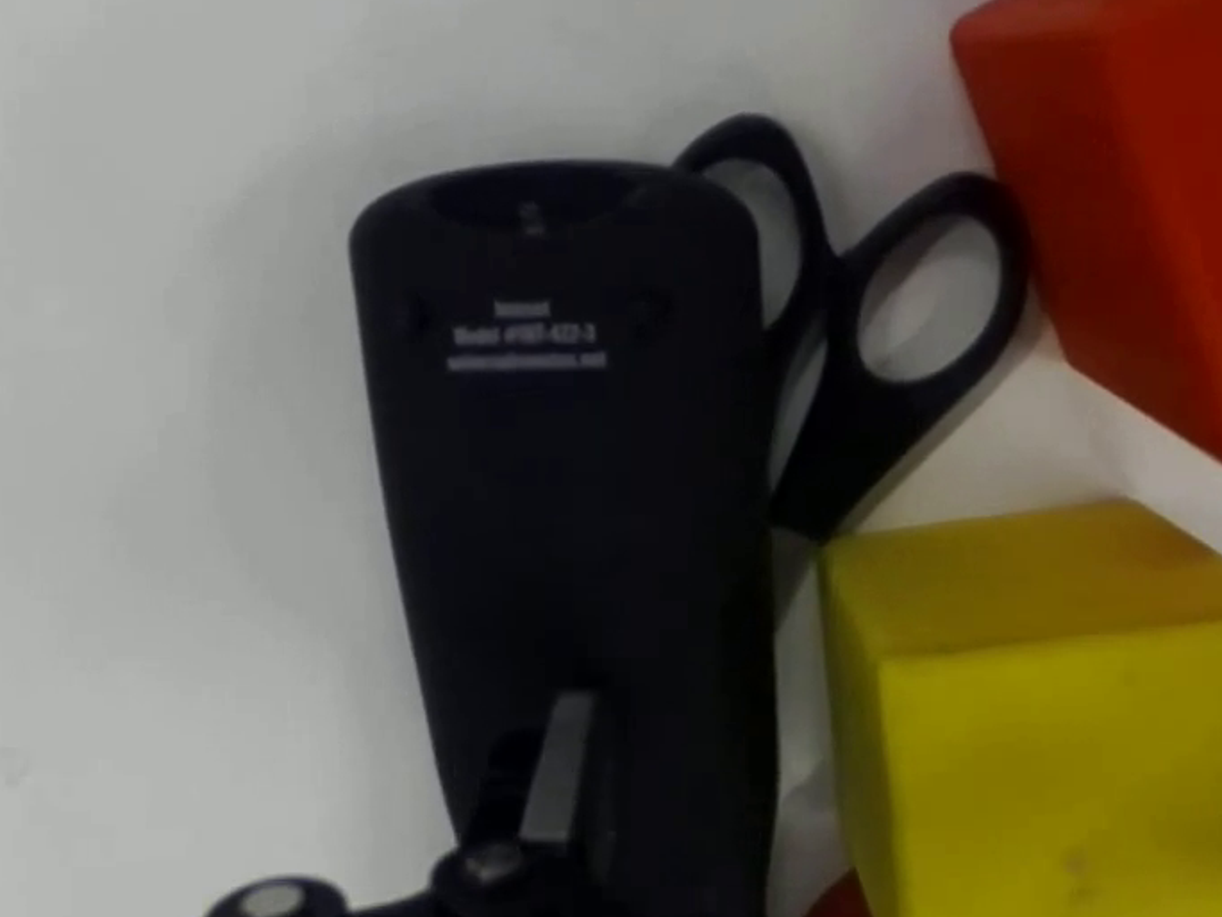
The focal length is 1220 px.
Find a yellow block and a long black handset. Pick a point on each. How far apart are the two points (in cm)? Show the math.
Yellow block: at (1069, 664), depth ~ 13.7 cm
Long black handset: at (552, 276), depth ~ 13.7 cm
Offset across the image ~ 7.2 cm
Depth offset = 13.7 - 13.7 = 0.0 cm
Distance = sqrt(offset across the image**2 + depth offset**2) = sqrt(7.2**2 + 0.0**2) = 7.2 cm
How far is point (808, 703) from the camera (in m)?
0.192
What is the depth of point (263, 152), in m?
0.156
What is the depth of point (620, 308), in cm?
13.8
